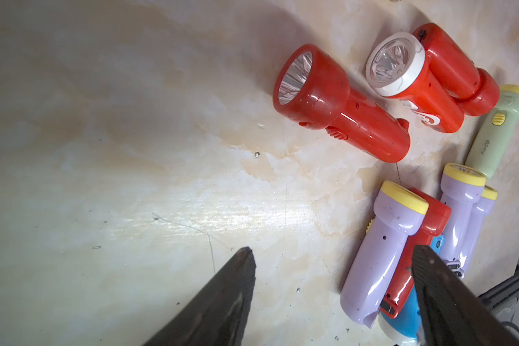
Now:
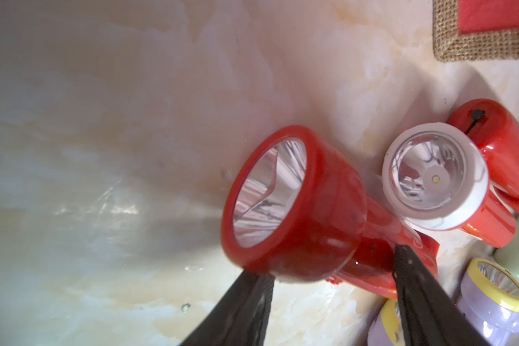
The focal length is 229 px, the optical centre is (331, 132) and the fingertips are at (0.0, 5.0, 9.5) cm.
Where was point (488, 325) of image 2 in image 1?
[460, 203]
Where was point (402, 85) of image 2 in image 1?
[370, 17]
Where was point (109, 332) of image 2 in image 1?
[219, 160]
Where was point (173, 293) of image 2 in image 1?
[250, 142]
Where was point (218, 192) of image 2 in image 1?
[270, 76]
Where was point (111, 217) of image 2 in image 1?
[218, 85]
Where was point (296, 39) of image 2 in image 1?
out of view
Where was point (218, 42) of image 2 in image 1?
out of view
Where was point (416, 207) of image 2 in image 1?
[386, 79]
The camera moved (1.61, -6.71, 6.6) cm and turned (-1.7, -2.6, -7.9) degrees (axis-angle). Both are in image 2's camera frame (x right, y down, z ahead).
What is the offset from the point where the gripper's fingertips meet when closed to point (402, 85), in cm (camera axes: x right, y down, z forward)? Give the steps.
In image 1: (370, 17)
Lens distortion: small, but non-square pixels can throw off triangulation
Estimated depth ≈ 12.3 cm
Right of the camera ≈ 3.8 cm
Down from the camera ≈ -2.3 cm
From the fingertips = (right, down, depth) - fingertips = (3.8, -2.3, 12.3) - (0.0, 5.0, 9.5) = (3.8, -7.3, 2.8) cm
If I closed now, would that point be between the fingertips? no
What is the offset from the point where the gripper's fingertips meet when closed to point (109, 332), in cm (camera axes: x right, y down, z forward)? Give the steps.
In image 1: (219, 160)
Lens distortion: small
Without the rotation = (219, 160) rotated by (1.7, 2.6, 7.9) degrees = (230, 138)
Parallax in y = 138 - 332 = -194 px
Pixels from centre = 138 - 132 = 6 px
Depth = (focal length × move down - pixels from centre × move ahead) / parallax = (229 × (-6.71) - 6 × 6.6) / (-194) = (-1536.59 - 39.6) / (-194) = -1576.19 / (-194) = 8.1 cm
Right of the camera ≈ -7.9 cm
Down from the camera ≈ 6.7 cm
From the fingertips = (right, down, depth) - fingertips = (-7.9, 6.7, 8.1) - (0.0, 5.0, 9.5) = (-7.9, 1.7, -1.4) cm
If I closed now, would that point be between the fingertips? no
